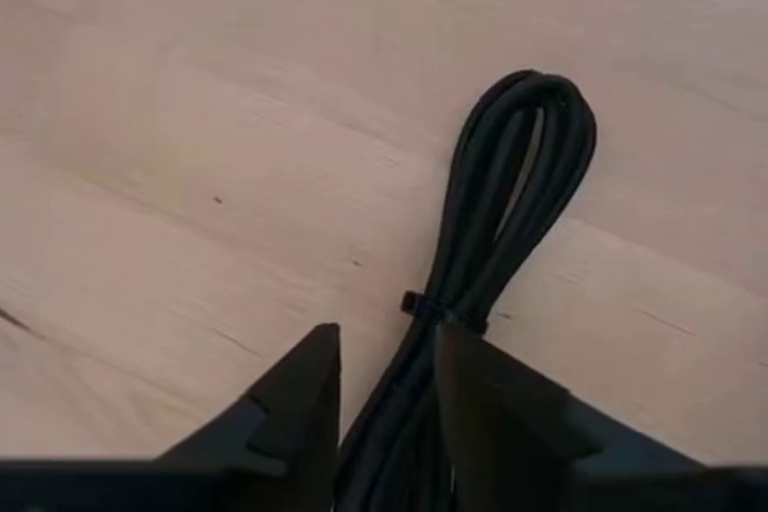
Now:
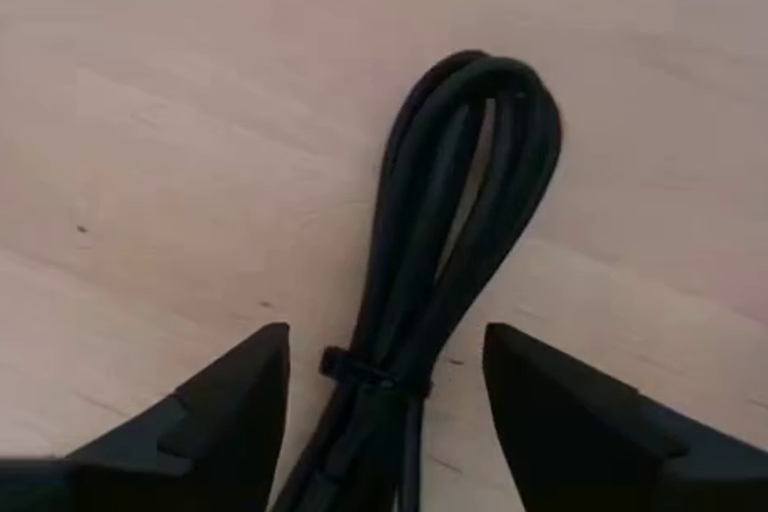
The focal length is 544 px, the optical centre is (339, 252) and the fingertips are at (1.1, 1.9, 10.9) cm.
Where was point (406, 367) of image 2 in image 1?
[468, 309]
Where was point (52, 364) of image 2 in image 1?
[191, 304]
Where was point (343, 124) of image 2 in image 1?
[422, 127]
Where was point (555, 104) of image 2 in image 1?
[590, 111]
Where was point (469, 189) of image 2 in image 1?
[522, 175]
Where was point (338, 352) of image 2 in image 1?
[415, 295]
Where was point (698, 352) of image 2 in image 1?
[708, 318]
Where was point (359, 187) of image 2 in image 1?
[434, 174]
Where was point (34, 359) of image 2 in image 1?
[177, 299]
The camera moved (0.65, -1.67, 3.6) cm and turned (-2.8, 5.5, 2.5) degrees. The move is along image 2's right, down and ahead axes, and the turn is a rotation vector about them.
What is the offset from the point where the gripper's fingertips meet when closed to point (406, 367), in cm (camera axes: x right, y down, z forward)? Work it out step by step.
In image 1: (468, 309)
Lens distortion: small
Without the rotation = (468, 309) rotated by (2.8, -5.5, -2.5) degrees = (415, 277)
Disparity in y = 277 − 367 = -90 px
Pixels from centre = 277 − 252 = 25 px
Depth = (focal length × move down − pixels from centre × move ahead) / disparity = (544 × (-1.67) − 25 × 3.6) / (-90) = (-908.48 − 90) / (-90) = -998.48 / (-90) = 11.1 cm
Right of the camera = (x − centre x) × depth / focal length = (406 − 339) × 11.1 / 544 = 1.4 cm
Down from the camera = (y − centre y) × depth / focal length = (367 − 252) × 11.1 / 544 = 2.3 cm
From the fingertips = (right, down, depth) − fingertips = (1.4, 2.3, 11.1) − (1.1, 1.9, 10.9) = (0.3, 0.4, 0.2) cm
If I closed now, would that point be between the fingertips? yes
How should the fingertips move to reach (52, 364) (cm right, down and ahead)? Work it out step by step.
In image 1: (191, 304)
Lens distortion: small
Without the rotation = (191, 304) rotated by (2.8, -5.5, -2.5) degrees = (136, 286)
Disparity in x = 136 − 52 = 84 px
Pixels from centre = 136 − 339 = -203 px
Depth = (focal length × move right − pixels from centre × move ahead) / disparity = (544 × 0.65 − (-203) × 3.6) / 84 = (353.6 − (-730.8)) / 84 = 1084.4 / 84 = 12.9 cm
Right of the camera = (x − centre x) × depth / focal length = (52 − 339) × 12.9 / 544 = -6.8 cm
Down from the camera = (y − centre y) × depth / focal length = (364 − 252) × 12.9 / 544 = 2.7 cm
From the fingertips = (right, down, depth) − fingertips = (-6.8, 2.7, 12.9) − (1.1, 1.9, 10.9) = (-7.9, 0.8, 2.0) cm
If I closed now, would that point be between the fingertips? no
